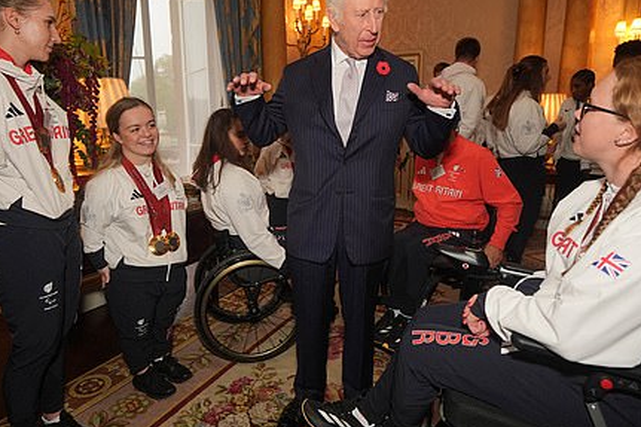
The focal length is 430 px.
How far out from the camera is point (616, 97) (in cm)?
105

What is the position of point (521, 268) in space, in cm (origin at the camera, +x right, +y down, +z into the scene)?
(73, 20, 147)

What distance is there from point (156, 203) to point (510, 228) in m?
1.90

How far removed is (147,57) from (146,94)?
43 centimetres

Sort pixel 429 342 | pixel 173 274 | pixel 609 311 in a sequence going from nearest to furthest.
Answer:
1. pixel 609 311
2. pixel 429 342
3. pixel 173 274

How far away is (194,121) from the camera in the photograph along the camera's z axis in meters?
5.59

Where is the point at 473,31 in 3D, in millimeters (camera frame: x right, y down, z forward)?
(2206, -2600, 5822)

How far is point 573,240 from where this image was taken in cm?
122

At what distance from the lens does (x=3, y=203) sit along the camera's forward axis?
1.57 metres

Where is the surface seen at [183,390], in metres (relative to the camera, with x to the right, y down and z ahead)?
(-0.70, 0.92, 2.33)

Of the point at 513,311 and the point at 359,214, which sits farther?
the point at 359,214

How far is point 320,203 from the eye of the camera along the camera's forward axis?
1.62 meters

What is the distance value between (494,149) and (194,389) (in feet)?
9.48

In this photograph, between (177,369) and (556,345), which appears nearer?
(556,345)

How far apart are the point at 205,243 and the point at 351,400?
6.04 ft

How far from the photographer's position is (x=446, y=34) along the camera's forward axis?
239 inches

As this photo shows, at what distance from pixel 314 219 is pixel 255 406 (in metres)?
1.10

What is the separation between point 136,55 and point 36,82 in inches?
140

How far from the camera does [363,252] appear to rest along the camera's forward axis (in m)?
1.63

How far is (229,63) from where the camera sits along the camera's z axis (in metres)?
5.51

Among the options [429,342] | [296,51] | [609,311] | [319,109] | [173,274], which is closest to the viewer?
[609,311]

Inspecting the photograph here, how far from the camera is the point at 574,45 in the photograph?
483 centimetres

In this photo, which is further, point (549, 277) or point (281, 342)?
point (281, 342)
